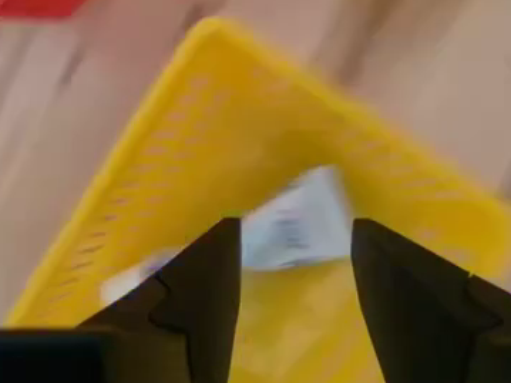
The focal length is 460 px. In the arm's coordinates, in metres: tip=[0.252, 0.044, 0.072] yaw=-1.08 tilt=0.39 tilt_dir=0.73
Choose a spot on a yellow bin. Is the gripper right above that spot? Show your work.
Yellow bin: pixel (224, 116)
Going straight down, the gripper lands at: (301, 223)
Gap right in the image ~ -0.030 m
Gap up in the image ~ 0.040 m
Image right, in the arm's axes = (cos(yaw), sin(yaw)) = (cos(-1.08), sin(-1.08)) = (0.471, -0.882)
Image up, in the arm's axes = (-sin(yaw), cos(yaw)) = (0.882, 0.471)
Move = gap right * image right + gap up * image up = -0.030 * (0.471, -0.882) + 0.040 * (0.882, 0.471) = (0.021, 0.045) m
Target = tip + move = (0.252, 0.044) + (0.021, 0.045) = (0.273, 0.089) m
Length of the move = sqrt(0.021**2 + 0.045**2) = 0.050 m
Lined up (within 0.02 m)? 0.050 >= 0.02, so no
